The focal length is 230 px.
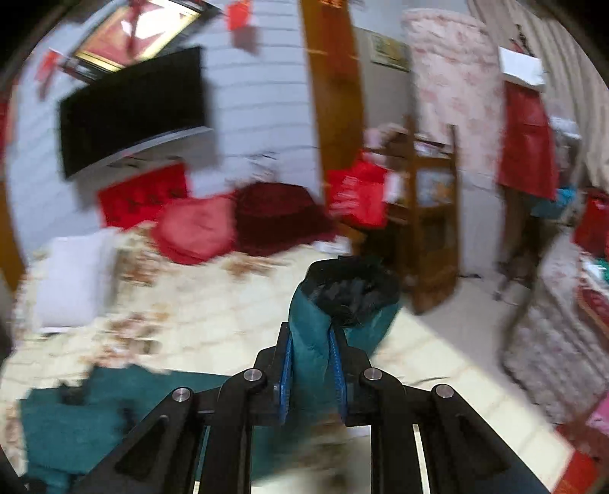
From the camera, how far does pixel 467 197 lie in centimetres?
103.7

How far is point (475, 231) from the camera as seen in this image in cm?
108.9

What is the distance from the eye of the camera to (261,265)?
0.752 m

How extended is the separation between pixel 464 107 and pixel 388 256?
3.143ft

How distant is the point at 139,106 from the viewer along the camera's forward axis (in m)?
0.578

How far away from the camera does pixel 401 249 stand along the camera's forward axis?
1003 mm

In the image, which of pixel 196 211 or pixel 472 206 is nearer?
pixel 196 211

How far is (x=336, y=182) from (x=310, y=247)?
1.586 feet

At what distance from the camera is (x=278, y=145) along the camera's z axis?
3.319ft

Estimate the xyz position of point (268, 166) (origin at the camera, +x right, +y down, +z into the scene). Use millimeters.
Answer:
(-175, -492, 1041)

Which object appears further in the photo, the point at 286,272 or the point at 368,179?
the point at 368,179

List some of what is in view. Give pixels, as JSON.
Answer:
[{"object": "sleeve", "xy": [335, 304]}]

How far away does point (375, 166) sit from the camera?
948mm

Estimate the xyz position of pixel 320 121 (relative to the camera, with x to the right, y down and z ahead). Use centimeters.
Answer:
(7.9, -74.8, 101.6)

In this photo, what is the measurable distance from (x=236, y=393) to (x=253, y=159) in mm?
1106

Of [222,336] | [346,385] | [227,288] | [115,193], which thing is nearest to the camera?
[346,385]

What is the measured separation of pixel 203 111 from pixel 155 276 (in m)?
0.690

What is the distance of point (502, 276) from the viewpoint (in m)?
1.116
